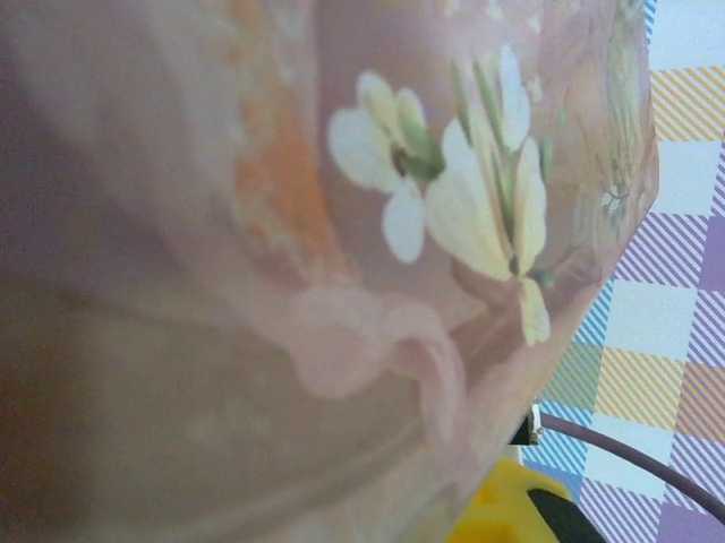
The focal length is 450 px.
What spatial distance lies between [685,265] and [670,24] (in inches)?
11.77

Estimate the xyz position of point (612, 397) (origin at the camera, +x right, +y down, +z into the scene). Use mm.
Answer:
(330, 161, 568)

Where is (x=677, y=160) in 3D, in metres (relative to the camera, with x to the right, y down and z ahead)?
(0.395, -0.139, 0.540)

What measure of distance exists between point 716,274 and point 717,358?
99mm

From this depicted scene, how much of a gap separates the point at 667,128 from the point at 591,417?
14.95 inches

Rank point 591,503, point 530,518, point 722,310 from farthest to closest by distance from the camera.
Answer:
point 591,503, point 722,310, point 530,518

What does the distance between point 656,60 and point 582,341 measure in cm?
36.6

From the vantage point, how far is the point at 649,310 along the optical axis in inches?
21.70

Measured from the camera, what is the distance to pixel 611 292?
57.0 cm

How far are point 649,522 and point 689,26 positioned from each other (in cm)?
61.0

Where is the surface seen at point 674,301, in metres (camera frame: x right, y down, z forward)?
(0.391, 0.035, 0.540)

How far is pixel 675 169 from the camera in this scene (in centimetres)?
54.1

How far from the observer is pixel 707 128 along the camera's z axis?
52.7 cm

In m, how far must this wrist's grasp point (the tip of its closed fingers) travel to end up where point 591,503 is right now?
0.633

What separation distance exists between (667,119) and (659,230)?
0.138 metres

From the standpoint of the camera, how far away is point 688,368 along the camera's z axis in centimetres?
53.2

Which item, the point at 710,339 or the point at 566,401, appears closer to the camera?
the point at 710,339

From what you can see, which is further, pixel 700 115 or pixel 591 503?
pixel 591 503

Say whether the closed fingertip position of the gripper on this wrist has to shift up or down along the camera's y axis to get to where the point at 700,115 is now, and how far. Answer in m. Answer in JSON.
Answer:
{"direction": "up", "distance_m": 0.225}

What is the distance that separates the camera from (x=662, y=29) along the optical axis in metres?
0.549

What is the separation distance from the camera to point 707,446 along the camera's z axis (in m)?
0.522

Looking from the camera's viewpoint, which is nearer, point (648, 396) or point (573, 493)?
point (648, 396)

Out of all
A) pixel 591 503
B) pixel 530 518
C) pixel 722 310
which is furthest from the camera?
pixel 591 503

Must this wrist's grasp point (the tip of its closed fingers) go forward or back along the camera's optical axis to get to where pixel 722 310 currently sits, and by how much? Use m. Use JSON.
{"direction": "forward", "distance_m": 0.425}

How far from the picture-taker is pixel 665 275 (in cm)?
54.4

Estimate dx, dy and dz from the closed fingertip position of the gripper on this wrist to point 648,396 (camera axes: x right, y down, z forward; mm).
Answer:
(365, 119, 457)

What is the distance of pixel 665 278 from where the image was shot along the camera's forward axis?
54.4 centimetres
